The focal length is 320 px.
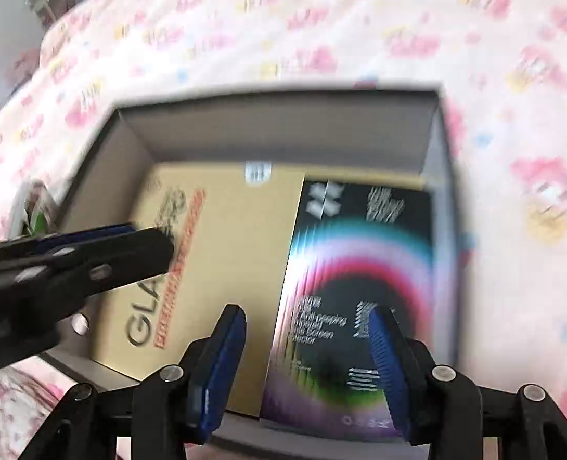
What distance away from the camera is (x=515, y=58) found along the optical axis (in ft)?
0.972

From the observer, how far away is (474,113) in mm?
284

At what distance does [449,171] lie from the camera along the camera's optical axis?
167 mm

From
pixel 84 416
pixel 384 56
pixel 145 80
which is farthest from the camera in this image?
pixel 145 80

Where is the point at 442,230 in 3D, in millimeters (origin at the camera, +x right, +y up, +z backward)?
(100, 0, -185)

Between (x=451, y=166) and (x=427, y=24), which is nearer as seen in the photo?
(x=451, y=166)

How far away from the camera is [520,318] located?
0.179 metres

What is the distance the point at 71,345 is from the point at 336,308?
0.786 feet

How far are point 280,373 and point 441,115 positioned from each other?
20.1 centimetres

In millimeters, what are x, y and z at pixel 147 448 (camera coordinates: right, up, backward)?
(-30, -46, -53)

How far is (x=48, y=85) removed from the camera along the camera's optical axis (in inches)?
22.92

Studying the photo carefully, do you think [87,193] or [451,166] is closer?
[451,166]

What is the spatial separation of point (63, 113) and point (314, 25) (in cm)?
47.5

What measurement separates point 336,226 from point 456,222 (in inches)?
3.78

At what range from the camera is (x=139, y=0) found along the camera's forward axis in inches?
24.66

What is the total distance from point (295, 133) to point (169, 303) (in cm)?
17.9

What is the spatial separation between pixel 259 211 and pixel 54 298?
0.628 ft

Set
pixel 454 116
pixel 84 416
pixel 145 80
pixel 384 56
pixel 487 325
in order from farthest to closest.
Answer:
pixel 145 80, pixel 384 56, pixel 454 116, pixel 487 325, pixel 84 416

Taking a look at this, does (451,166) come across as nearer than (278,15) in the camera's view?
Yes

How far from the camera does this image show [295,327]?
205 mm

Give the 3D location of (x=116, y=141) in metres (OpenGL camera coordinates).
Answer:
(-0.168, 0.087, -0.280)

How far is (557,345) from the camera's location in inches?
6.19

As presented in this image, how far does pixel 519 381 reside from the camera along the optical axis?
15.7cm
